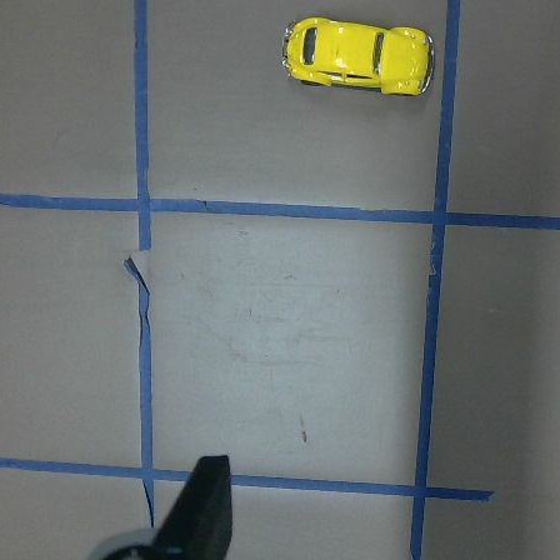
Input: To point my fingers straight at the yellow beetle car, up or down in my image? Reply in plain English.
Output: It has to go up to point at the yellow beetle car.
Input: What's the left-right separation from the fingertips to the yellow beetle car? Reply in plain English.
Output: 35 mm left, roughly.
Input: Forward distance along the gripper's axis, fingertips to the yellow beetle car? Reply in plain English.
Output: Roughly 278 mm.
